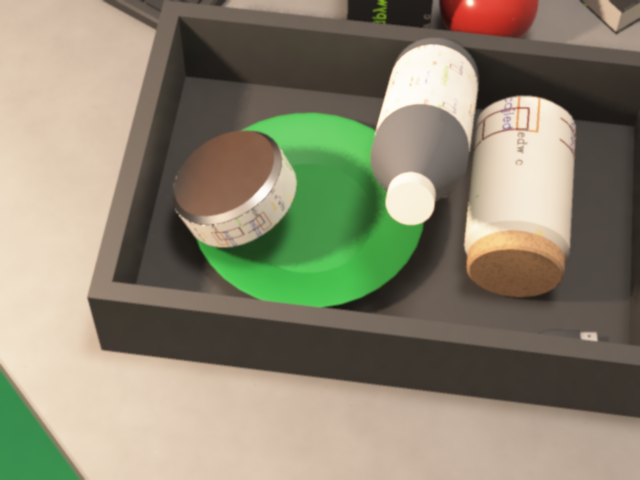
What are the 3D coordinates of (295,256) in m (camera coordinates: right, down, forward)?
(-0.018, 0.012, 1.021)

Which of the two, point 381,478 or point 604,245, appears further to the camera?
point 604,245

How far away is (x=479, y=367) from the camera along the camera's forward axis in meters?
0.932

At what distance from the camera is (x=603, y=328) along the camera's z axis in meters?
0.995

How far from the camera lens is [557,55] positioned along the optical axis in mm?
1034

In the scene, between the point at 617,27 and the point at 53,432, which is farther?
the point at 617,27

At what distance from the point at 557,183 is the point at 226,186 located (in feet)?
0.756

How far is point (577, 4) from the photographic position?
3.804ft

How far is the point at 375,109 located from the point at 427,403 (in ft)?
0.828

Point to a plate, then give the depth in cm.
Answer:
(323, 221), 103.7 cm

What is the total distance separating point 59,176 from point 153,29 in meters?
0.158

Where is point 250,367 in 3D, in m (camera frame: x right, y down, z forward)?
(-0.048, 0.089, 0.978)

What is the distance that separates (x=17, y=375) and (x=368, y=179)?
0.961 feet

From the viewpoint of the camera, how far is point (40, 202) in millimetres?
1053

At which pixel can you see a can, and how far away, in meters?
(234, 188), 0.971 meters

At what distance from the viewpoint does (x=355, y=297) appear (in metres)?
0.986

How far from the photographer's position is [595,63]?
3.391 ft

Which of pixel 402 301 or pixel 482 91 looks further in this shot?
pixel 482 91

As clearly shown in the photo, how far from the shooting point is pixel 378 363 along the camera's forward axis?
947 millimetres
